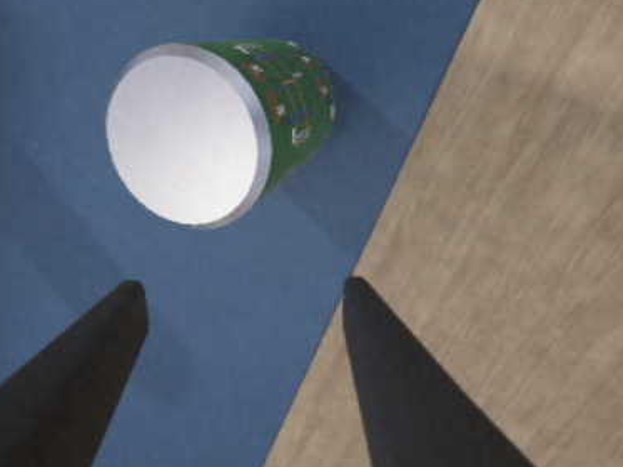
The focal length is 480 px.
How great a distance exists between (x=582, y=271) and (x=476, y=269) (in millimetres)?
198

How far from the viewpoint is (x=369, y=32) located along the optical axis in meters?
0.25

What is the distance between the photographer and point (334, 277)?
31.1 centimetres

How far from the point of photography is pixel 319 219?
29.8 centimetres

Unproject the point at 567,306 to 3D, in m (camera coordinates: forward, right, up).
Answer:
(1.060, 0.535, -0.150)

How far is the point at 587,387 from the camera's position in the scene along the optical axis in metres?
1.12

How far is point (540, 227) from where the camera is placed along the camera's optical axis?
1.01 metres

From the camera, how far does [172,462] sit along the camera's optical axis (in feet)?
1.41

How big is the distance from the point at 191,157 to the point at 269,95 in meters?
0.04

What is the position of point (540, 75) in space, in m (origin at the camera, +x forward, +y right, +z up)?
(0.905, 0.423, 0.295)

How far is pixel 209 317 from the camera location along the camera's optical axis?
1.162 ft

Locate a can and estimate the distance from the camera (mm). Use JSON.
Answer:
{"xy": [216, 125], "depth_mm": 173}

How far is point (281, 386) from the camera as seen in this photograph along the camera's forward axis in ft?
1.18
